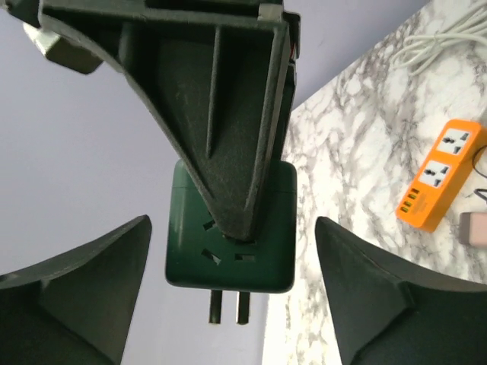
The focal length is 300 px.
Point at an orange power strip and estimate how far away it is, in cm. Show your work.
Location: (445, 170)
Endpoints: (412, 226), (473, 122)
Size in pixels = √((473 - 412)² + (226 - 122)²) = 121 px
Actual size ≈ 15.9 cm
Distance from the camera = focal length × actual size / size in pixels = 300 × 15.9 / 121 = 39.4 cm
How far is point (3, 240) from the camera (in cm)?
50.3
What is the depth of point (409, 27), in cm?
58.4
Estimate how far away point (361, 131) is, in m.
0.61
